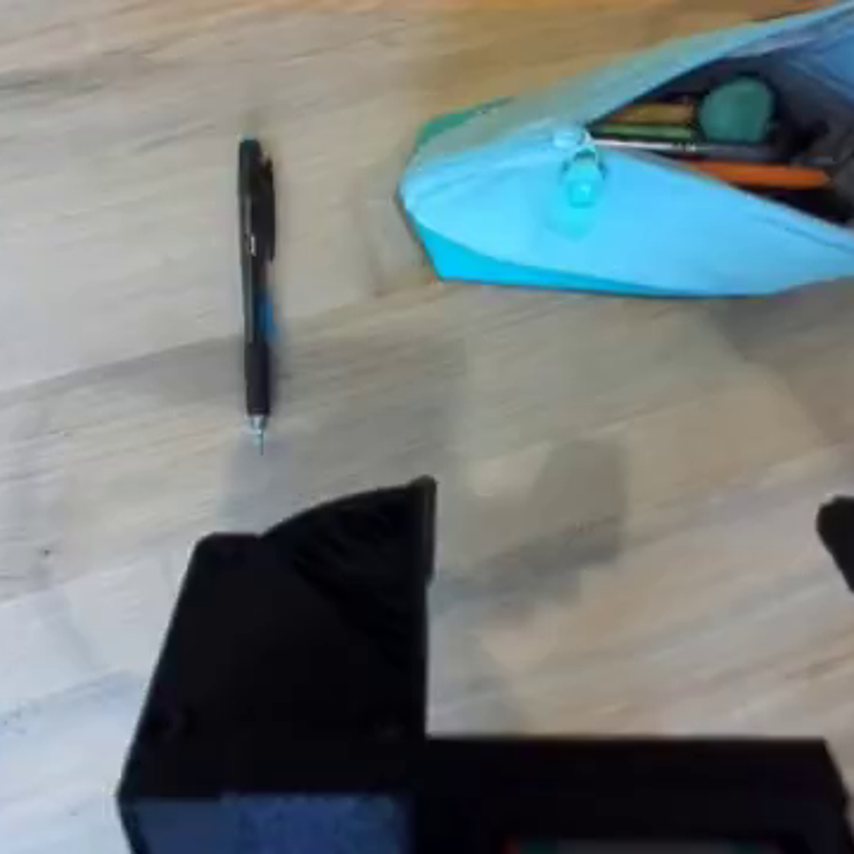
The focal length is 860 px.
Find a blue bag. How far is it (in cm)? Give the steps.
Position in the image: (542, 209)
Edge pixels: (642, 56), (690, 296)
Apparent span = √((690 − 642)² + (296 − 56)²) = 245 px
Physical span ≈ 11.3 cm
Depth = focal length × physical span ÷ apparent span = 860 × 11.3 ÷ 245 = 39.7 cm
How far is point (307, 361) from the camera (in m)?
0.414
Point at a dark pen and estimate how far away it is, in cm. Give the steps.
Position in the image: (257, 169)
Edge pixels: (256, 141), (256, 435)
Apparent span = 435 − 141 = 294 px
Physical span ≈ 13.6 cm
Depth = focal length × physical span ÷ apparent span = 860 × 13.6 ÷ 294 = 39.8 cm
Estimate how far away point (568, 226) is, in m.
0.377
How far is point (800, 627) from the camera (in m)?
0.465
